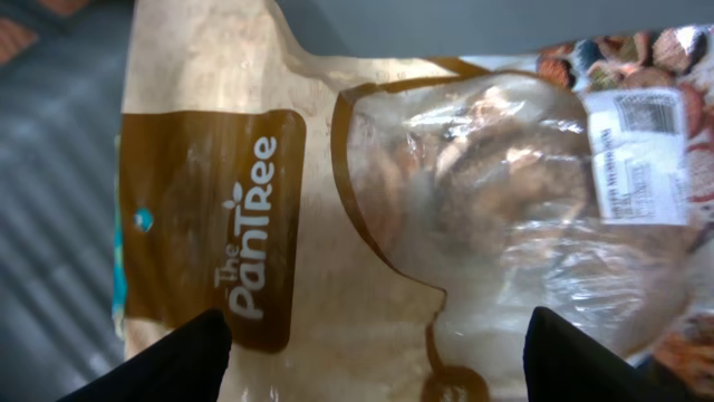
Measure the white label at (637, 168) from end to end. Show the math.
Actual size ≈ 4.8 cm
Edges: (633, 89), (641, 223)
Size in the image = √((641 − 633)² + (223 − 89)²) = 134 px
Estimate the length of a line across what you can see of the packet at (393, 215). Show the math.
Actual size ≈ 19.4 cm
Edges: (119, 187), (690, 246)
Size in the image = √((690 − 119)² + (246 − 187)²) = 574 px
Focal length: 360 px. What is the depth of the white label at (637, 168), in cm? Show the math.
Depth = focal length × actual size ÷ size in the image = 360 × 4.8 ÷ 134 = 12.9 cm
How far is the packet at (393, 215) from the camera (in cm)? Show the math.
Depth = focal length × actual size ÷ size in the image = 360 × 19.4 ÷ 574 = 12.2 cm
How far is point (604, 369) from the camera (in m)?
0.064
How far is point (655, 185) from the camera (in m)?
0.121
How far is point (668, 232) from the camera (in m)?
0.120
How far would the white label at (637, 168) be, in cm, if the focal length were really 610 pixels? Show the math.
Depth = focal length × actual size ÷ size in the image = 610 × 4.8 ÷ 134 = 21.9 cm
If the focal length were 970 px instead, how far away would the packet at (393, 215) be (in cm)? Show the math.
Depth = focal length × actual size ÷ size in the image = 970 × 19.4 ÷ 574 = 32.8 cm
